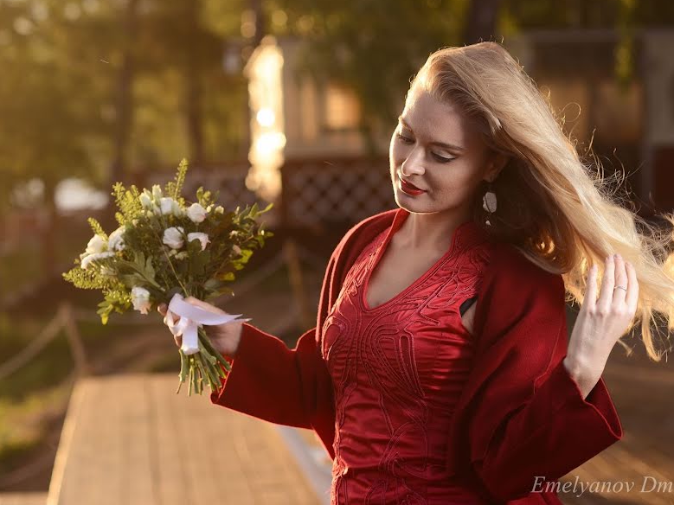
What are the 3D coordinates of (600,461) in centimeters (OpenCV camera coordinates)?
(141, 112, 522)

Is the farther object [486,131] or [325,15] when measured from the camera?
[325,15]

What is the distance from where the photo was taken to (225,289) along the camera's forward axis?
97.3 inches

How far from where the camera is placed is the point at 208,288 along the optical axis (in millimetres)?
2461

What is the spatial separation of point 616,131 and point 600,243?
15046 millimetres

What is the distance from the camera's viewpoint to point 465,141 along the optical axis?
2.10 m

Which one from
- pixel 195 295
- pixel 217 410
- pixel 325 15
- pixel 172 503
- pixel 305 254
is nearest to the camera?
pixel 195 295

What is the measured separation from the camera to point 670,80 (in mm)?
16077

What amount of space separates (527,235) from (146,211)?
3.10ft

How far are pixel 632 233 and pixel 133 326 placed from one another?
12.3m

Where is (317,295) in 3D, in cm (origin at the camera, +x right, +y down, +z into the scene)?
(-24, 54, 1230)

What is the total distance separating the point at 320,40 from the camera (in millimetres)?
11705

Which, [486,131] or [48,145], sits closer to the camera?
[486,131]

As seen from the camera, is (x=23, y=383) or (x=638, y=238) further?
(x=23, y=383)

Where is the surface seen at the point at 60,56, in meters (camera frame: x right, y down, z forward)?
(-4.41, -3.12, 15.46)

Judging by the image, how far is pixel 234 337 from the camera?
2424mm

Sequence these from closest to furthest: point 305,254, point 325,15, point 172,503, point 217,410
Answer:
point 172,503 → point 217,410 → point 325,15 → point 305,254

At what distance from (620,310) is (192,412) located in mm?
5518

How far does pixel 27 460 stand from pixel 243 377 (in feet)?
24.4

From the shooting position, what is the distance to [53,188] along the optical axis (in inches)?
627

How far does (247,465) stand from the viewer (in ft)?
18.4

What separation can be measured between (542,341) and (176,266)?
93 centimetres

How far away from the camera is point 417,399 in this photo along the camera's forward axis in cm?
212
